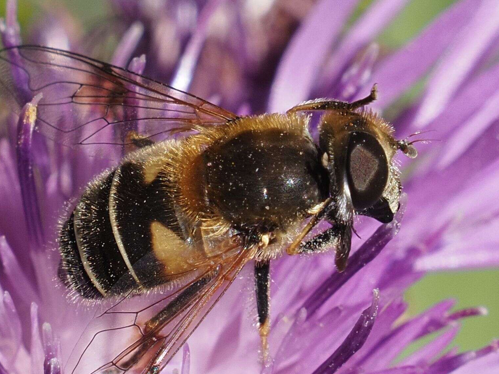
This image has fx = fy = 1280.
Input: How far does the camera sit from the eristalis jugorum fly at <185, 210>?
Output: 43 millimetres.
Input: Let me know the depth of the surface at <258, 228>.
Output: 43 millimetres.
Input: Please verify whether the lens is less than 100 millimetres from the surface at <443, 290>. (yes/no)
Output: Yes.
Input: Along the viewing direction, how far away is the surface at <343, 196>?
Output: 42 millimetres.
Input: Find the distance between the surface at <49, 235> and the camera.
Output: 51 millimetres.
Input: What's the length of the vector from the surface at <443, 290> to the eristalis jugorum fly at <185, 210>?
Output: 23 millimetres.
